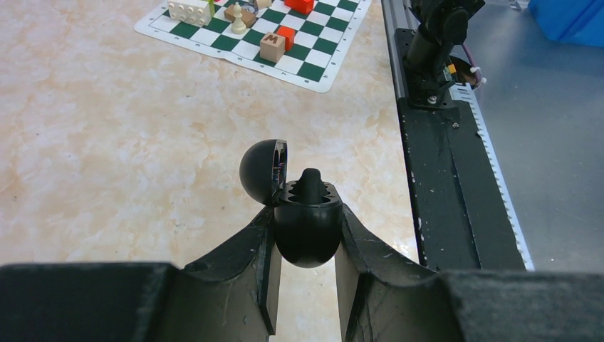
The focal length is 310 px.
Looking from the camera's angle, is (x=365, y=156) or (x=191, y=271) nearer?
(x=191, y=271)

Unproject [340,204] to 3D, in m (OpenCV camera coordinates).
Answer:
(0.012, 0.012, 0.111)

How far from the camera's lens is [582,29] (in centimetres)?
58.1

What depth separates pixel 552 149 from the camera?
1.472ft

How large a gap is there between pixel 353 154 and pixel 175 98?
0.256m

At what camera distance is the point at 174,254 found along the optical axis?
311mm

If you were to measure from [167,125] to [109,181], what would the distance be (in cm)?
9.8

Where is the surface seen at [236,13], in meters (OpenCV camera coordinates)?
(-0.117, -0.263, 0.511)

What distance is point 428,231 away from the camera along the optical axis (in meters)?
0.357

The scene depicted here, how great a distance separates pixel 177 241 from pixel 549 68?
2.249 ft

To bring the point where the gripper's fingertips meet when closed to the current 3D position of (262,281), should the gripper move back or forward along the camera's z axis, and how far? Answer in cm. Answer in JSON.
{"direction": "back", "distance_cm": 6.6}

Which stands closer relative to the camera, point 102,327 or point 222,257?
point 102,327

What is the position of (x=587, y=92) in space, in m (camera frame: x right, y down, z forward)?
(0.492, -0.137, 0.534)

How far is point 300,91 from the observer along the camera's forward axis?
45.9 centimetres

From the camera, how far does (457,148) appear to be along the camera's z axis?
1.402 feet

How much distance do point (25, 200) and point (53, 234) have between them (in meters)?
0.056

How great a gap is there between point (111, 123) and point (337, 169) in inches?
11.59

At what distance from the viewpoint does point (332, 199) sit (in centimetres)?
11.0

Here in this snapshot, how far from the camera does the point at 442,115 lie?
46.0 cm

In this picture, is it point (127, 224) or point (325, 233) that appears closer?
point (325, 233)

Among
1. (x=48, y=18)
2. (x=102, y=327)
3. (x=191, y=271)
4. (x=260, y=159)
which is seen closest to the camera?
(x=102, y=327)

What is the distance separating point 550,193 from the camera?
0.404m

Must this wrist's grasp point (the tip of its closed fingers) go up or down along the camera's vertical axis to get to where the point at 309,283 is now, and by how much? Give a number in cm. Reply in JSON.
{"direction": "down", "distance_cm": 9.5}

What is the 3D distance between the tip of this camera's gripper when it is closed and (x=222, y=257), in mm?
72

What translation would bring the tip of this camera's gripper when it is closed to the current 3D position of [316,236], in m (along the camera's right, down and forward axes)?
(0.003, 0.002, -0.049)

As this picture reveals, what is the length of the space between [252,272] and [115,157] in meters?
0.362

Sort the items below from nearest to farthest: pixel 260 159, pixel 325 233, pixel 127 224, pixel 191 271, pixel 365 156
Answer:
pixel 191 271, pixel 325 233, pixel 260 159, pixel 127 224, pixel 365 156
